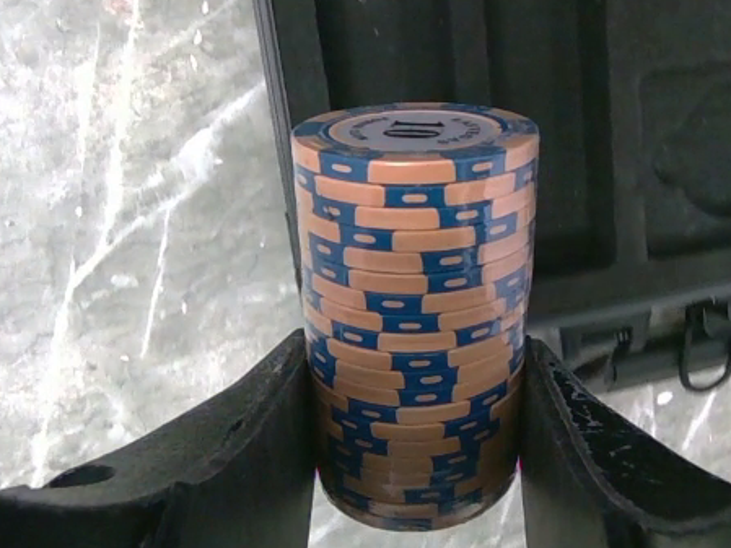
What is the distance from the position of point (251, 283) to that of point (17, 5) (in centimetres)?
12.2

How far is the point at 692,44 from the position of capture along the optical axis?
0.22 metres

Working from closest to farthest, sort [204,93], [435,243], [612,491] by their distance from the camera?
[612,491] < [435,243] < [204,93]

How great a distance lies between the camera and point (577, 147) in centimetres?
24.4

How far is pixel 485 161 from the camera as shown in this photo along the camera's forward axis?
0.320ft

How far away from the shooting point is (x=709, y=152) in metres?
0.26

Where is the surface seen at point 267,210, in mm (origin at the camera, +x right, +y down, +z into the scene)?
(-36, -24, 274)

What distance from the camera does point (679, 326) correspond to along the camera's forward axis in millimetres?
290

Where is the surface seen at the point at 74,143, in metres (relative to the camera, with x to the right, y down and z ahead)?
(-0.101, -0.046, 0.259)

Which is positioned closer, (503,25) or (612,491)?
(612,491)

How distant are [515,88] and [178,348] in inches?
6.35

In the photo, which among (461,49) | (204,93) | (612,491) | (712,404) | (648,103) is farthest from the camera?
(712,404)

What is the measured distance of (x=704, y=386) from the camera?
32.3 cm

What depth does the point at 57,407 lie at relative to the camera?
28.3 centimetres

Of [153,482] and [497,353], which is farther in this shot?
[497,353]

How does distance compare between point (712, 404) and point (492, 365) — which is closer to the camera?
point (492, 365)

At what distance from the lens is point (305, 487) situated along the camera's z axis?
104mm

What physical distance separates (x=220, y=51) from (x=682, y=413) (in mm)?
263

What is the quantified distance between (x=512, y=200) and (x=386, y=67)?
0.14 meters

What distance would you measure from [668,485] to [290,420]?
0.161 feet

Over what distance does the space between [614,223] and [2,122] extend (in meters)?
0.21

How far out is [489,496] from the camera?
0.12 metres

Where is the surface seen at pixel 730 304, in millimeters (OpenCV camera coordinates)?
(140, 12, 254)
